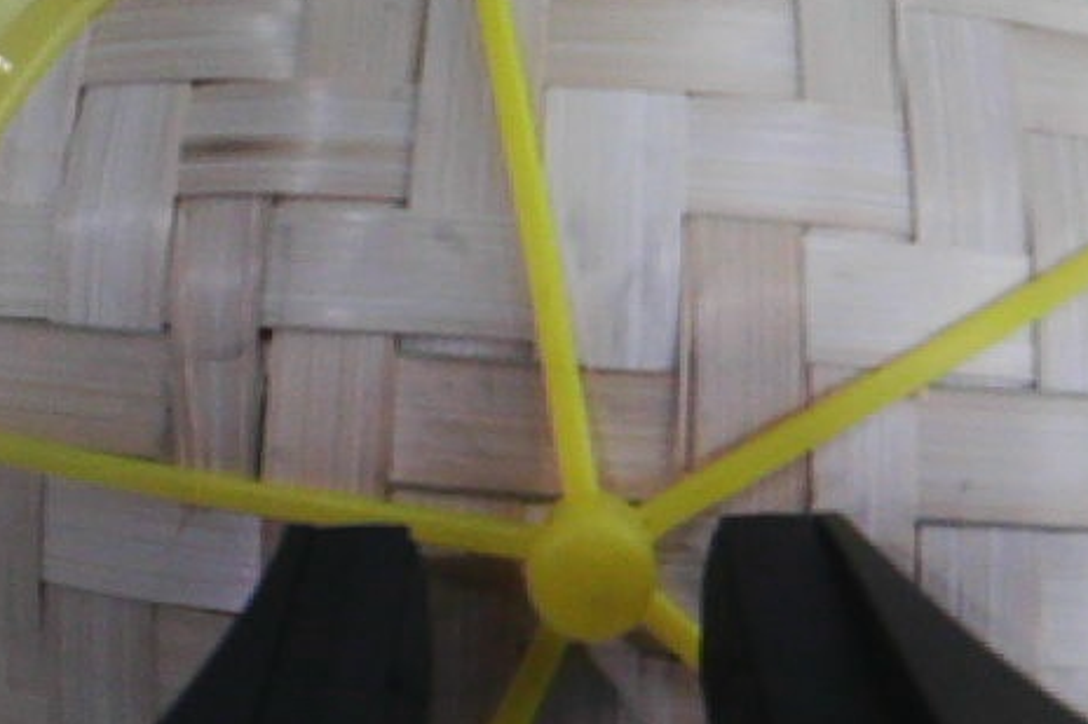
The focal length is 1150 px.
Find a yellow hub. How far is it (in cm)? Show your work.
Position in the image: (592, 565)
Edge pixels: (575, 501), (606, 638)
Apparent size = √((606 − 575)² + (638 − 501)²) = 140 px
Real size ≈ 1.5 cm
Depth = focal length × real size ÷ apparent size = 1150 × 1.5 ÷ 140 = 12.3 cm
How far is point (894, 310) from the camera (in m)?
0.139
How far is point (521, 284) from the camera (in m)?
0.138
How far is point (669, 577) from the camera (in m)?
0.134
